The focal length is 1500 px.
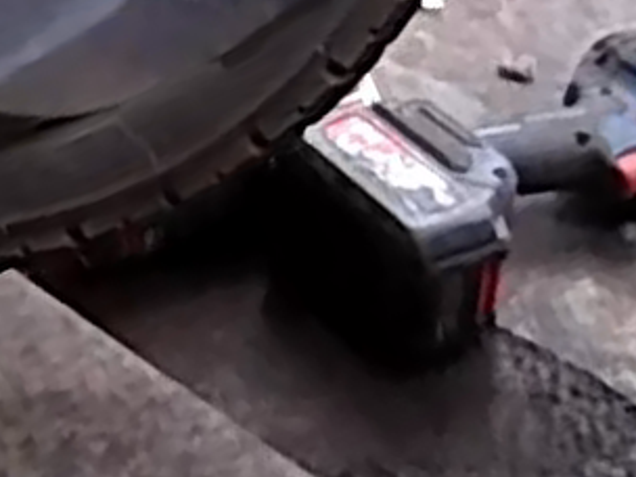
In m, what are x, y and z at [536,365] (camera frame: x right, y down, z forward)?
(0.096, 0.056, 0.662)

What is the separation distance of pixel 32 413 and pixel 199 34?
0.794 feet

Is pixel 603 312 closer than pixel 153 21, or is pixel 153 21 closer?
pixel 153 21

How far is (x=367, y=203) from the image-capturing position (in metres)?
0.636

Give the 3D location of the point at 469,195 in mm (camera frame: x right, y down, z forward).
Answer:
(64, -18, 639)

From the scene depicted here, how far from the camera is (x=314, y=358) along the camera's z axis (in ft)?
2.169

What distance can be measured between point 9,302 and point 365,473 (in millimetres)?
160

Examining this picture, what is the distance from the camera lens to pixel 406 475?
60.3 cm

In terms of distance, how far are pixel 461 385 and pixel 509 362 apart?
0.029 metres

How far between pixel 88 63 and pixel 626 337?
39.1 cm

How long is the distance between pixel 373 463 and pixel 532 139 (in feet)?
0.643

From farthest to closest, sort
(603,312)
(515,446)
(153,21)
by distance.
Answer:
(603,312) → (515,446) → (153,21)

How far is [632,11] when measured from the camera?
3.076 ft

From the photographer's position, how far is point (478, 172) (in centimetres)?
65.4

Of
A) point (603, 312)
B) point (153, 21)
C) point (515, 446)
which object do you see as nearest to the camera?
point (153, 21)

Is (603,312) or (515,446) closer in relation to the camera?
(515,446)

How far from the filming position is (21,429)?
1.788 ft

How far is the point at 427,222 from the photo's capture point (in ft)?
2.037

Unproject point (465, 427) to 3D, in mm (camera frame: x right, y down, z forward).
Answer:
(61, 79, 626)

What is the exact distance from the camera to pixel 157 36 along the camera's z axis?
1.142ft

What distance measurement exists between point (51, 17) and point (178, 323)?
34.3cm

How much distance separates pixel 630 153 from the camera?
0.723 m
